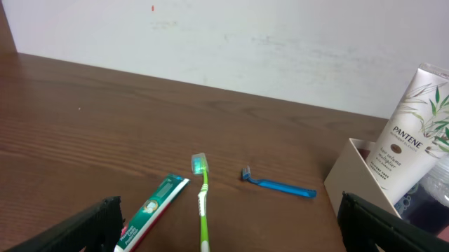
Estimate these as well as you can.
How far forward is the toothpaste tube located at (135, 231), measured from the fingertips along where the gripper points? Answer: approx. 87mm
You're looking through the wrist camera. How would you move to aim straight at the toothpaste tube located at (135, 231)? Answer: 91mm left / 123mm down
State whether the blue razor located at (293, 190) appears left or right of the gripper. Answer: right
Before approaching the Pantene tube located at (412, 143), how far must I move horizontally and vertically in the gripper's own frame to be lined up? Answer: 188mm right / 43mm down
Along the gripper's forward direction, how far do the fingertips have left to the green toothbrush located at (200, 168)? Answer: approx. 202mm
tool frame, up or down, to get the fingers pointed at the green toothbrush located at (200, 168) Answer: down
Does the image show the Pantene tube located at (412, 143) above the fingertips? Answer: yes
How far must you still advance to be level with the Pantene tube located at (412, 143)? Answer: approx. 126mm
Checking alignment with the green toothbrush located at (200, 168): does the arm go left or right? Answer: left
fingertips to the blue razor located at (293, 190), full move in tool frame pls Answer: 99mm right / 158mm down / 188mm forward
